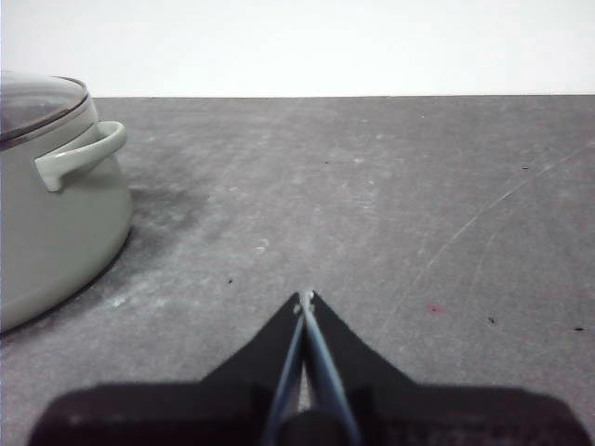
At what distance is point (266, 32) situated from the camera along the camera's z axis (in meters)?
0.748

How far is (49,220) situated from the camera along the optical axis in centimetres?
28.7

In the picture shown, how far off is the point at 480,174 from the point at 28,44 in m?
0.930

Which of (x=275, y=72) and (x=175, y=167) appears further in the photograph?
(x=275, y=72)

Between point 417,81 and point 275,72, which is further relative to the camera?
point 275,72

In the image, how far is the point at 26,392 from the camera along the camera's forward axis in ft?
0.863

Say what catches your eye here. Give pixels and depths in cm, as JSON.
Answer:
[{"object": "pot", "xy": [51, 204], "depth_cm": 28.5}]

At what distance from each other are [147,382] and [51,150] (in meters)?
0.165

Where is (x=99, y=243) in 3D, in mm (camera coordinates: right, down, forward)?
(-160, 17, 328)

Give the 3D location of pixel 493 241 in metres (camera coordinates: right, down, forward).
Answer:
(0.161, 0.017, 0.359)

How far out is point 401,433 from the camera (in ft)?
0.174

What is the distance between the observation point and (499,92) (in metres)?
0.700

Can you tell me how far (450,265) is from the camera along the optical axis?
0.336 metres

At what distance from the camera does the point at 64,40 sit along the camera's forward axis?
85.0cm

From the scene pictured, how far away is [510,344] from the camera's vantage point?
0.875 feet

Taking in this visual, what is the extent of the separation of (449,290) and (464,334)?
4.2cm

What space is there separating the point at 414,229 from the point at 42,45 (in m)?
0.888

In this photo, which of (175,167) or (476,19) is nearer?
(175,167)
